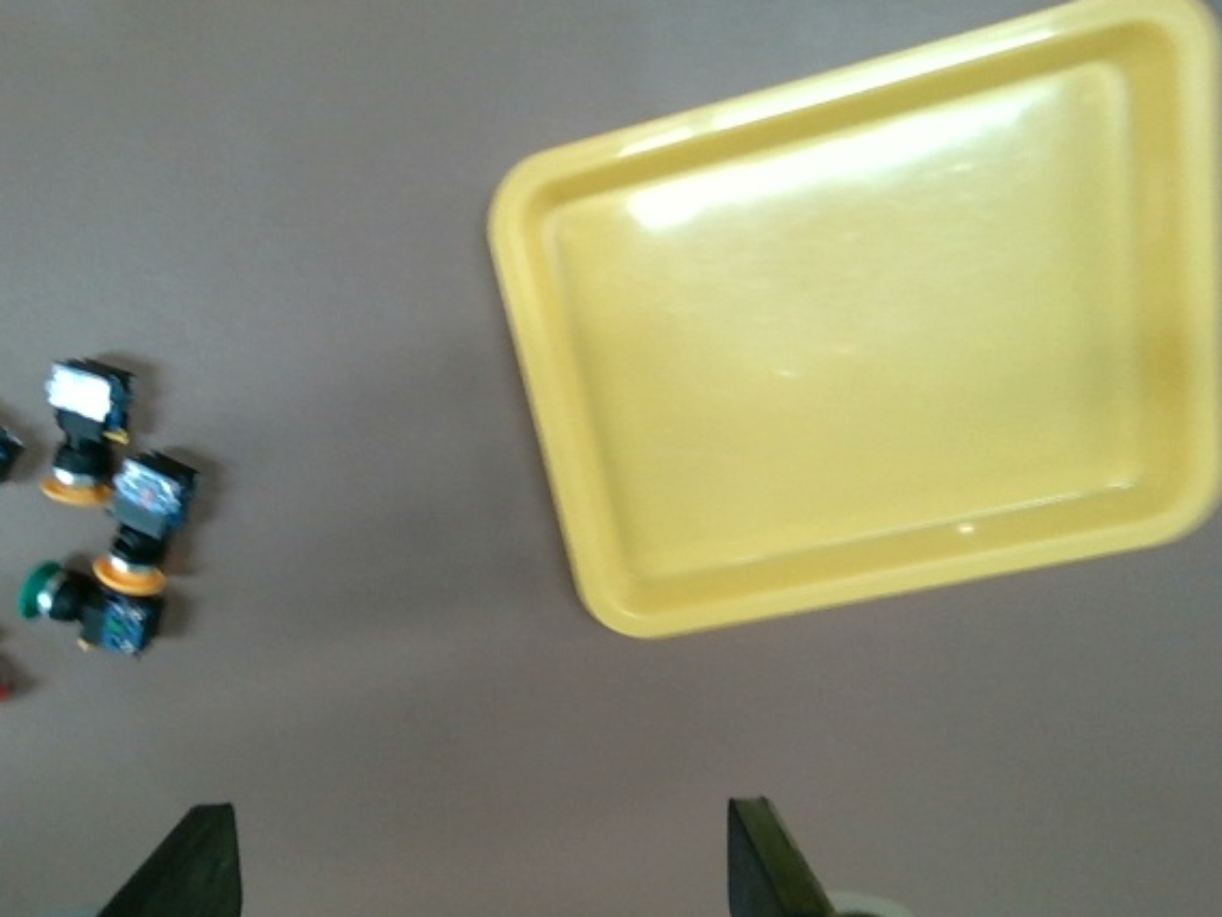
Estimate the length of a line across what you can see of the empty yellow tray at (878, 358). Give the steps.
Actual span: about 26.4 cm
Edges: (836, 71), (963, 579)
Span in the image = sqrt((963 - 836)^2 + (579 - 71)^2) = 524 px
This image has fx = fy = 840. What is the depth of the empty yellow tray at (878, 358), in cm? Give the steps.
Distance from the camera = focal length * actual span / span in the image = 840 * 26.4 / 524 = 42.3 cm
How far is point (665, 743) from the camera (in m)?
0.520
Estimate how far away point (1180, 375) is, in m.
0.410
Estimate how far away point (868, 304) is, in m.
0.434
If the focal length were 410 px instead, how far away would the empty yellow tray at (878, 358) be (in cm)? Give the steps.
Distance from the camera = focal length * actual span / span in the image = 410 * 26.4 / 524 = 20.7 cm
